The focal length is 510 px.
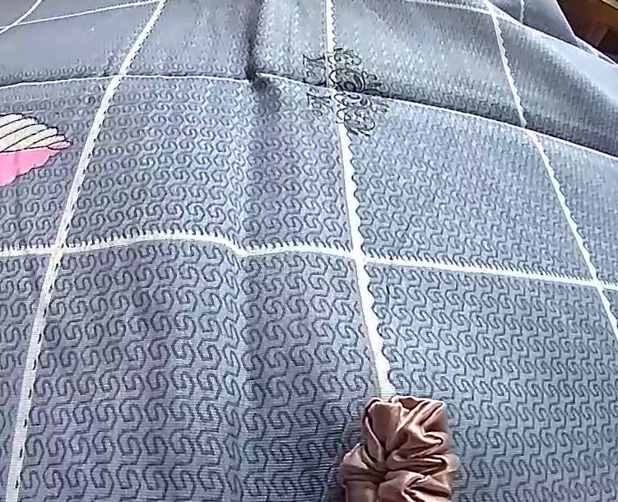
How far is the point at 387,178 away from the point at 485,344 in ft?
0.257

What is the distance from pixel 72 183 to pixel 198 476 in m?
0.118

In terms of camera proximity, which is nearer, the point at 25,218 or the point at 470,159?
the point at 25,218

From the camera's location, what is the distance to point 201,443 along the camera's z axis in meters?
0.118

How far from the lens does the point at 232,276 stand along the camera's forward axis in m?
0.154

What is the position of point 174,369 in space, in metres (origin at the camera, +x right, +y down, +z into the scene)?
(-0.037, 0.030, 0.130)

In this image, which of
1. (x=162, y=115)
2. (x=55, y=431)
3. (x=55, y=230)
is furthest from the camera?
(x=162, y=115)

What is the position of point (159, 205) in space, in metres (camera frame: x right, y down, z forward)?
(-0.051, -0.017, 0.168)

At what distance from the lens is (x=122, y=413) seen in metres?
0.121

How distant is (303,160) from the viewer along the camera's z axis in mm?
194

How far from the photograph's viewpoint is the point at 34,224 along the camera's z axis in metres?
0.159

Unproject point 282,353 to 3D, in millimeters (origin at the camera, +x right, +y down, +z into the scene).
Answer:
(-8, 28, 139)

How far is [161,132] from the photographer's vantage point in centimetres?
19.4

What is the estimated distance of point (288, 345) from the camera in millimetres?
141

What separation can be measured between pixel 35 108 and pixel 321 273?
154 mm

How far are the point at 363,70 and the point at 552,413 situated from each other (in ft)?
0.609

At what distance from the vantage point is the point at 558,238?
7.85 inches

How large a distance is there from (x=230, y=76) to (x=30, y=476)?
18.8 cm

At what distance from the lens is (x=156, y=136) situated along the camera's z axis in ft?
0.632

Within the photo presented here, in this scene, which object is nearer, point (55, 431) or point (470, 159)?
point (55, 431)

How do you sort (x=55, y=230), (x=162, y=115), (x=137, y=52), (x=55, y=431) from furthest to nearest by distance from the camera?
(x=137, y=52)
(x=162, y=115)
(x=55, y=230)
(x=55, y=431)

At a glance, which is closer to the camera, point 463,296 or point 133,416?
point 133,416
